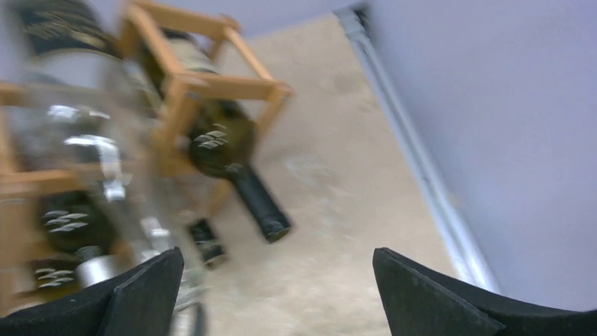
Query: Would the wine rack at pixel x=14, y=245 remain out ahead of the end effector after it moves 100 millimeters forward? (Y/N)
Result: N
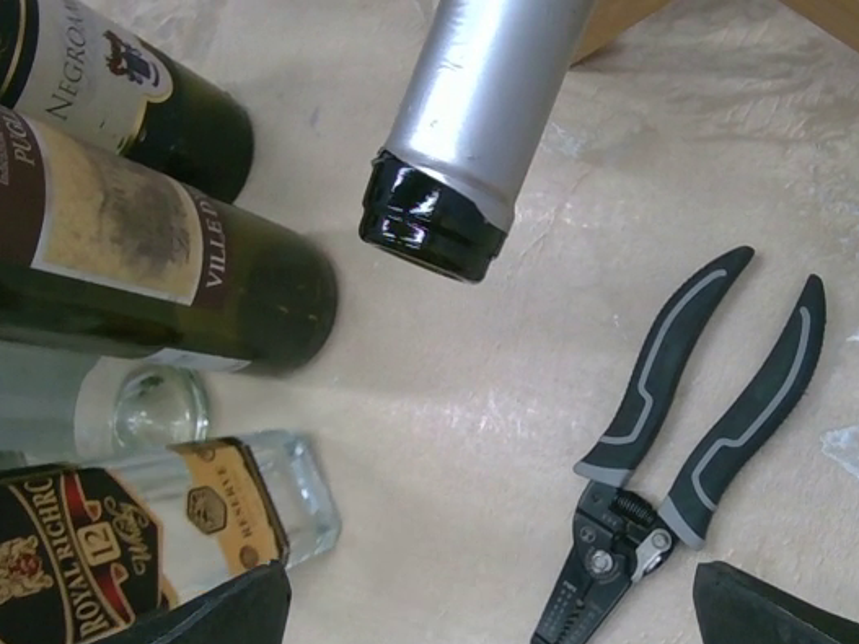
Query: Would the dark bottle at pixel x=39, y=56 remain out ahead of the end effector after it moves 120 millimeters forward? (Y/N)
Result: Y
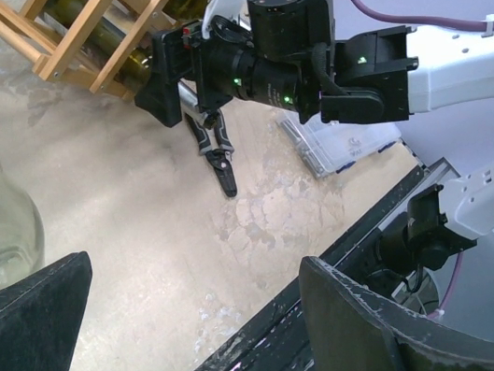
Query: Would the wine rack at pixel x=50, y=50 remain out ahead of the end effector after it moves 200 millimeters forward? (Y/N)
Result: Y
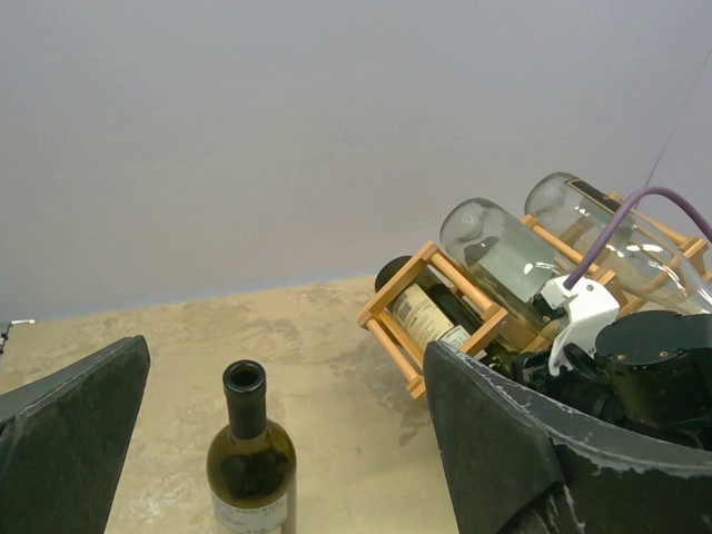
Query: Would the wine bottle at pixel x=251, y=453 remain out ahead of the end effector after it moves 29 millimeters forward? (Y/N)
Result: Y
